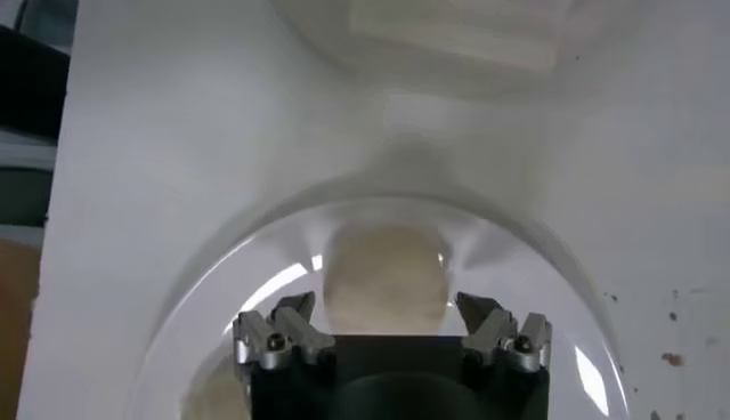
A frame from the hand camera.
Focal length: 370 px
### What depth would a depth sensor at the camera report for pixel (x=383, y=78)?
26.6 cm

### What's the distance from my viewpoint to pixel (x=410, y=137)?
26.3 cm

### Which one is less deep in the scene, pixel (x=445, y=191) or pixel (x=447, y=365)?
Pixel (x=447, y=365)

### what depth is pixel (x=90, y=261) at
25.1 cm

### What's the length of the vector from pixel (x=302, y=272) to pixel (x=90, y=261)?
14.6 cm

